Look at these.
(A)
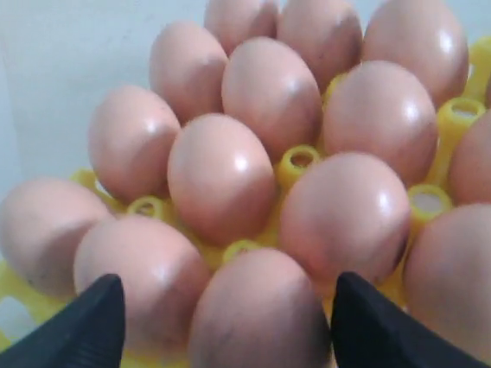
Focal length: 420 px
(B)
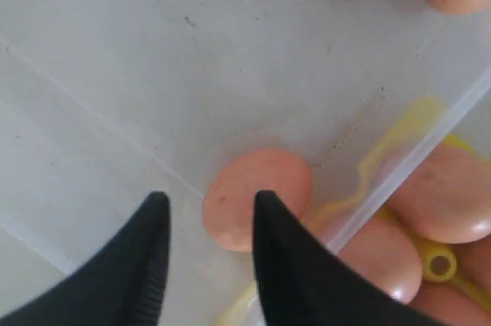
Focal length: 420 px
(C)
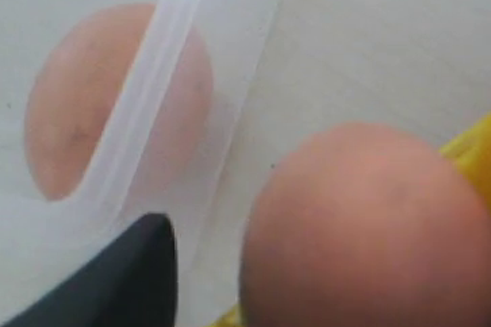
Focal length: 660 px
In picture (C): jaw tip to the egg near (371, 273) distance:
1.2 inches
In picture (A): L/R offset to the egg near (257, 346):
right 0.3 inches
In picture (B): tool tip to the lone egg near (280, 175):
3.5 inches
